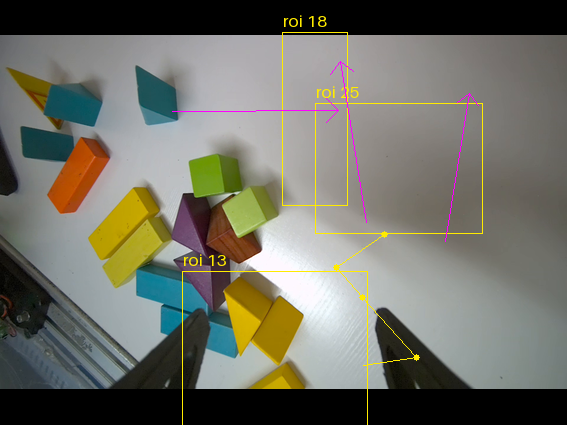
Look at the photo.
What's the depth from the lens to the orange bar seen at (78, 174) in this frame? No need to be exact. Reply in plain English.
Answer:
Roughly 22 cm from the viewpoint.
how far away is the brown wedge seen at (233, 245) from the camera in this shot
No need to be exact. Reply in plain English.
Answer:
Depth: 17 cm.
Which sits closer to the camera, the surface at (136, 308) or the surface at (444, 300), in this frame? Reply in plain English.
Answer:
Should be the surface at (444, 300).
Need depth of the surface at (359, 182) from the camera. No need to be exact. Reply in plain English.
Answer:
Close to 17 cm.
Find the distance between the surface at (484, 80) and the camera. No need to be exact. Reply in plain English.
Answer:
About 14 cm.
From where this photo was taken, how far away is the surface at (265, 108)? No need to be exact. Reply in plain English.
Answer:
The surface at (265, 108) sits about 18 cm away.
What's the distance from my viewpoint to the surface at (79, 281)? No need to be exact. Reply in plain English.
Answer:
I'd say 25 cm.
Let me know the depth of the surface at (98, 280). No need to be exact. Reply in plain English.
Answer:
The camera is 24 cm from the surface at (98, 280).
